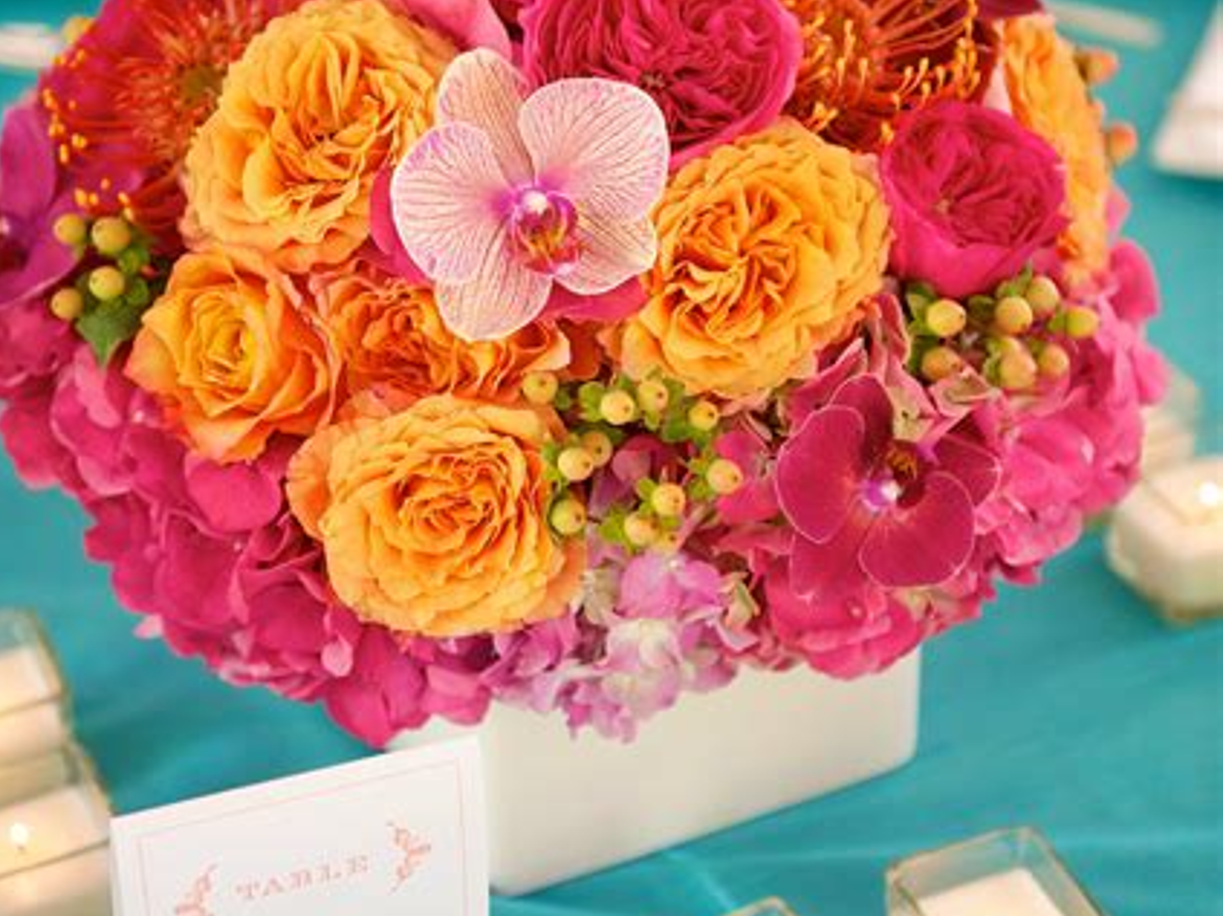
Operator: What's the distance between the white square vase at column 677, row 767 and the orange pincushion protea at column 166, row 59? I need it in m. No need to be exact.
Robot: 0.31 m
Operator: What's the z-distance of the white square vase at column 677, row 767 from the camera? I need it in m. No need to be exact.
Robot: 1.29 m
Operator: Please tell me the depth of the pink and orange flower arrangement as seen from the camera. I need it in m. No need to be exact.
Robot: 1.10 m
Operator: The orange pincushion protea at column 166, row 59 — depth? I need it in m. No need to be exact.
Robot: 1.19 m
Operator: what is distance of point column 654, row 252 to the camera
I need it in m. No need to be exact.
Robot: 1.10 m
